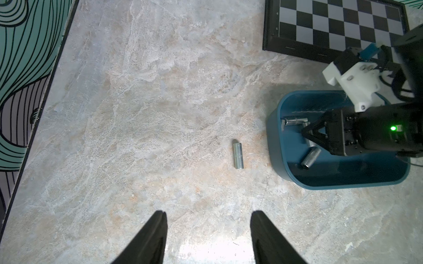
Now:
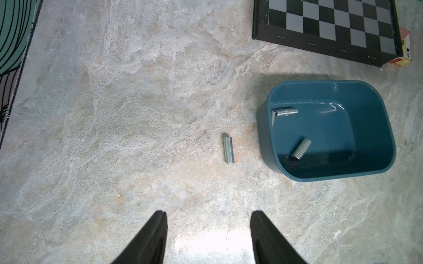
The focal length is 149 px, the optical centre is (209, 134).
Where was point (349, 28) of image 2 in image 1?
[359, 39]
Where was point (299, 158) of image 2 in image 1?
[308, 166]
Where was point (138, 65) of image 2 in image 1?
[155, 74]
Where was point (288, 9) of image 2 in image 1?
[298, 22]
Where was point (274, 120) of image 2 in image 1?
[283, 128]
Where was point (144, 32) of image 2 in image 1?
[161, 43]
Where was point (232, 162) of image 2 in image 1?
[242, 167]
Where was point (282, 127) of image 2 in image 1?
[292, 135]
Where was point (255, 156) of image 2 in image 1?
[264, 163]
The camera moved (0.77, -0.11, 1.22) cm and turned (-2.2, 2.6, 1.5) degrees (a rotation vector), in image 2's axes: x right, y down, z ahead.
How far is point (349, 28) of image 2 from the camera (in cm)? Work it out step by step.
Same point in image 1: (359, 39)
Lens distortion: small, but non-square pixels can throw off triangulation
Estimated depth ≈ 33.9 cm
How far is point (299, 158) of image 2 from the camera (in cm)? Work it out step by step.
Same point in image 1: (308, 166)
Lens distortion: small
Corrected for the turn = (308, 166) rotated by (2.2, -2.6, -1.5) degrees = (299, 157)
Shift in y = 157 − 158 = -1 px, too small to triangulate
Estimated depth ≈ 29.7 cm
